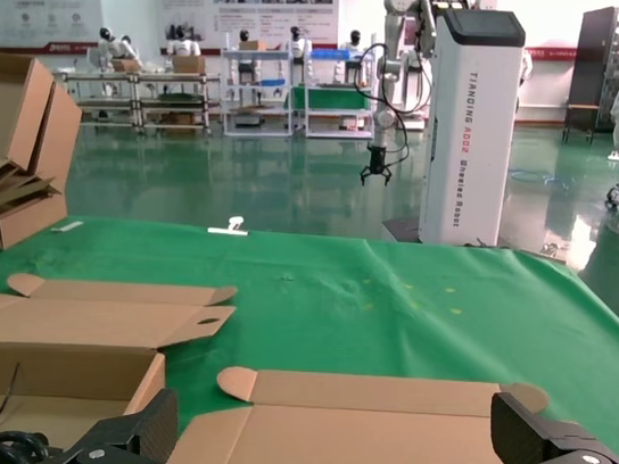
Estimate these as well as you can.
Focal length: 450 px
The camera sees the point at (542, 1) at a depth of 4.94 m.
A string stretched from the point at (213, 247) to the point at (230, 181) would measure 2.99 m.
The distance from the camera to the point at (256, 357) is 0.48 m.
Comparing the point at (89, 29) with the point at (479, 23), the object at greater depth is the point at (89, 29).
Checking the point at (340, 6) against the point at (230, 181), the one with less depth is the point at (230, 181).
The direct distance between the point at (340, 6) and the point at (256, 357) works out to 5.67 m.
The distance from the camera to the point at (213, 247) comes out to 0.75 m.
